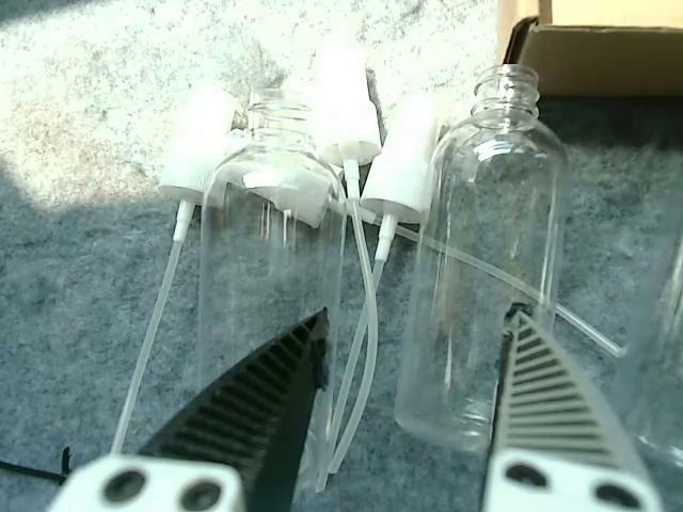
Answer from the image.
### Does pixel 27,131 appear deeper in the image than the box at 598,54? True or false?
true

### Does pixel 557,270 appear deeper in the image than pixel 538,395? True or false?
true

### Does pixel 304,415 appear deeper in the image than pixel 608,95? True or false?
false

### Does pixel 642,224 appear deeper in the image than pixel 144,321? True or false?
false

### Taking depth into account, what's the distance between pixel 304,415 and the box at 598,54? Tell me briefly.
Around 13.2 centimeters, point to point.

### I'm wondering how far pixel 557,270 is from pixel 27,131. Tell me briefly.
I'd say 22.2 centimeters.

